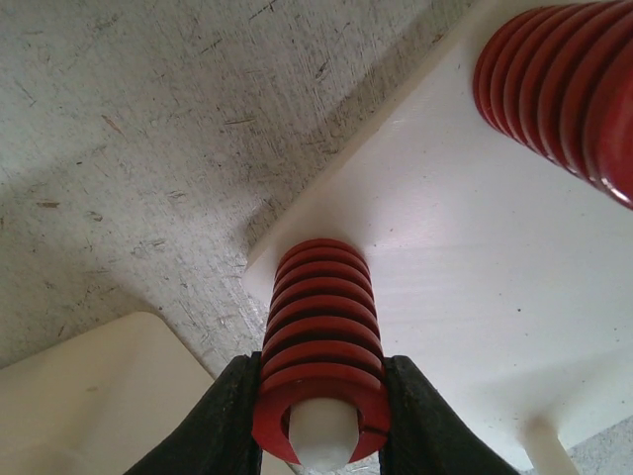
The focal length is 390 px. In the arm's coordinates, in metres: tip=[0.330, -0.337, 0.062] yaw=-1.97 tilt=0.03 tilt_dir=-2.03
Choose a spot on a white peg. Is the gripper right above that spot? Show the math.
White peg: pixel (321, 435)
Where the gripper would land: (325, 377)
Gap right in the picture ≈ -0.002 m
Gap up in the picture ≈ 0.009 m, after correcting for the viewing angle (in raw pixels, the point is below the landing spot)
Picture right, in the arm's axes = (cos(yaw), sin(yaw)) = (cos(-1.97), sin(-1.97)) = (-0.389, -0.921)
Picture up, in the arm's axes = (-sin(yaw), cos(yaw)) = (0.921, -0.389)
Move = gap right * picture right + gap up * picture up = -0.002 * (-0.389, -0.921) + 0.009 * (0.921, -0.389) = (0.009, -0.002) m
New position = tip + move = (0.330, -0.337) + (0.009, -0.002) = (0.339, -0.339) m
Distance to move = sqrt(0.009^2 + (-0.002)^2) = 0.009 m
Lined up (within 0.02 m)? 0.009 < 0.02, so yes
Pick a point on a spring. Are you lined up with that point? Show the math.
Spring: pixel (321, 317)
Where the gripper would land: (325, 377)
Gap right in the picture ≈ -0.001 m
Gap up in the picture ≈ 0.018 m
Picture right, in the arm's axes = (cos(yaw), sin(yaw)) = (cos(-1.97), sin(-1.97)) = (-0.389, -0.921)
Picture up, in the arm's axes = (-sin(yaw), cos(yaw)) = (0.921, -0.389)
Move = gap right * picture right + gap up * picture up = -0.001 * (-0.389, -0.921) + 0.018 * (0.921, -0.389) = (0.017, -0.006) m
New position = tip + move = (0.330, -0.337) + (0.017, -0.006) = (0.347, -0.343) m
Distance to move = sqrt(0.017^2 + (-0.006)^2) = 0.018 m
Lined up (within 0.02 m)? 0.018 < 0.02, so yes
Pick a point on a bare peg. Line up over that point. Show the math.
Bare peg: pixel (544, 443)
Where the gripper would land: (325, 377)
Gap right in the picture ≈ 0.087 m
Gap up in the picture ≈ -0.067 m
Picture right, in the arm's axes = (cos(yaw), sin(yaw)) = (cos(-1.97), sin(-1.97)) = (-0.389, -0.921)
Picture up, in the arm's axes = (-sin(yaw), cos(yaw)) = (0.921, -0.389)
Move = gap right * picture right + gap up * picture up = 0.087 * (-0.389, -0.921) + (-0.067) * (0.921, -0.389) = (-0.096, -0.054) m
New position = tip + move = (0.330, -0.337) + (-0.096, -0.054) = (0.234, -0.391) m
Distance to move = sqrt((-0.096)^2 + (-0.054)^2) = 0.110 m
Lined up already (within 0.02 m)? 0.110 >= 0.02, so no
